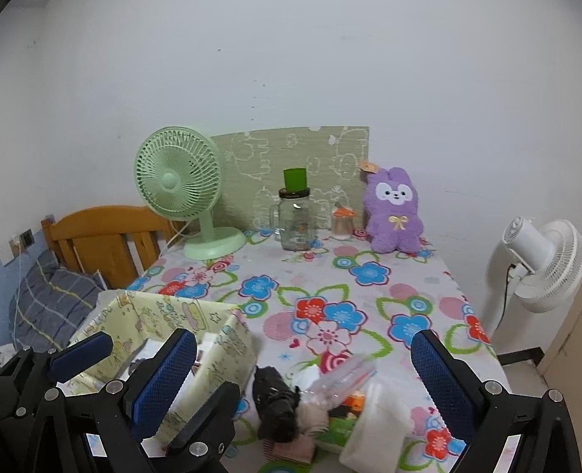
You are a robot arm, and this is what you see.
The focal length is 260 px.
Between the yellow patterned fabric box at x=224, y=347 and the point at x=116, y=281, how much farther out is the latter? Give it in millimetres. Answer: 683
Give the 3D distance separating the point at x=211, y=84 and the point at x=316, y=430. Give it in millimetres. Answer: 782
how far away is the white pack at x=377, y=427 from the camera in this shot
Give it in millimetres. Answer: 166
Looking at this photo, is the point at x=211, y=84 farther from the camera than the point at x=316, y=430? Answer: yes
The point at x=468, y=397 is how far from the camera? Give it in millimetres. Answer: 54
